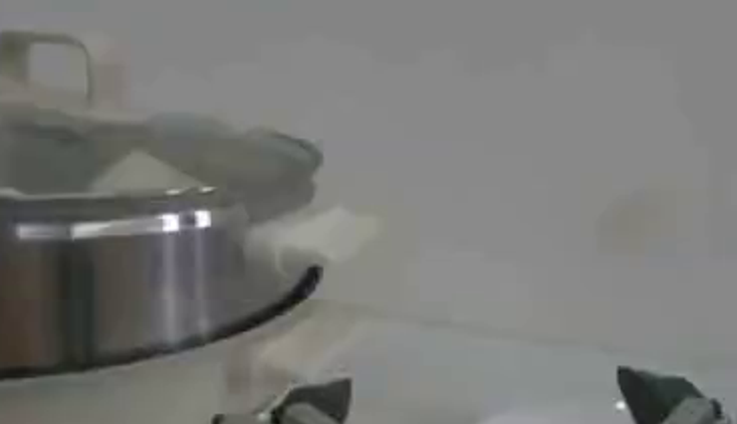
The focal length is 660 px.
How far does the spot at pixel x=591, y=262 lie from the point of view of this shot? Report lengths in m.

Its depth is about 0.650 m.

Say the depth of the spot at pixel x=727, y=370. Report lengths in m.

0.626 m, roughly.

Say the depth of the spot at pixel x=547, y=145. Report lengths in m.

Close to 0.639 m.

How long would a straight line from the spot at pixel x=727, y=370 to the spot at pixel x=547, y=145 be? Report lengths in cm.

Roughly 29.8 cm in a straight line.

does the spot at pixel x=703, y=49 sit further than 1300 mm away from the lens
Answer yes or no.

no

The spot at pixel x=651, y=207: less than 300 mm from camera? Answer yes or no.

no

